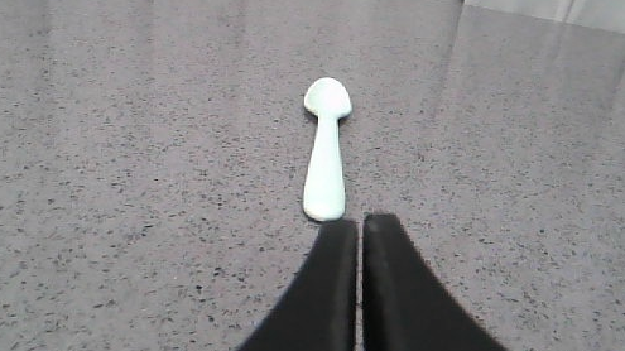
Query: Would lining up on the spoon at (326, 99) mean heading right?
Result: no
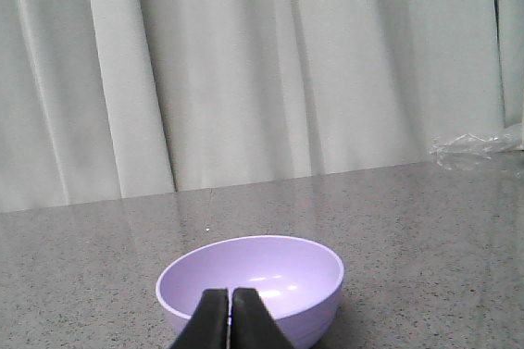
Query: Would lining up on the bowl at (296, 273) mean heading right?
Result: yes
